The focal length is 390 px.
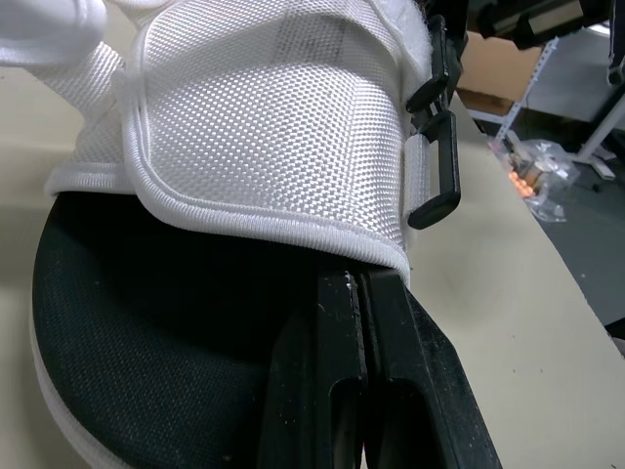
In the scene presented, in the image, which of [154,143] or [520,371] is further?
[520,371]

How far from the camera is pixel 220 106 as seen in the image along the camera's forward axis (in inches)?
3.56

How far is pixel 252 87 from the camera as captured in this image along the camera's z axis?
0.093 m

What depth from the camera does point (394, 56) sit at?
104mm

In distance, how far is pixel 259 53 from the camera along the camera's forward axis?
0.098 m

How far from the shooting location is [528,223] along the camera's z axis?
6.82 inches

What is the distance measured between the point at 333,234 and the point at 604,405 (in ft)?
0.345

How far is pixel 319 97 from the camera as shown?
94 mm

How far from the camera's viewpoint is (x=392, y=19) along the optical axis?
10.5 cm

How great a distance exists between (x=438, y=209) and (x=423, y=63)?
0.142 feet

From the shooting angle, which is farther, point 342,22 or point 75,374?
point 342,22

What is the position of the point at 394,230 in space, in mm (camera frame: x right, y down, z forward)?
(18, -1, 87)

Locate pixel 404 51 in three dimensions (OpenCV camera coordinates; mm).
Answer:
(25, -50, 104)

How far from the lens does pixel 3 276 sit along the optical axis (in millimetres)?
100

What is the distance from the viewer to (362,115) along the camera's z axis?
98mm

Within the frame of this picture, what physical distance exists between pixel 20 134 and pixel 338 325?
150 millimetres

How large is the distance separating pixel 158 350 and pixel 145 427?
17 millimetres

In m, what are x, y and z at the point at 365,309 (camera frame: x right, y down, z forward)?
(0.009, 0.013, 0.067)

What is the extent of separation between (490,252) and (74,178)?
0.472ft

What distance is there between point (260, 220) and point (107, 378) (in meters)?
0.048
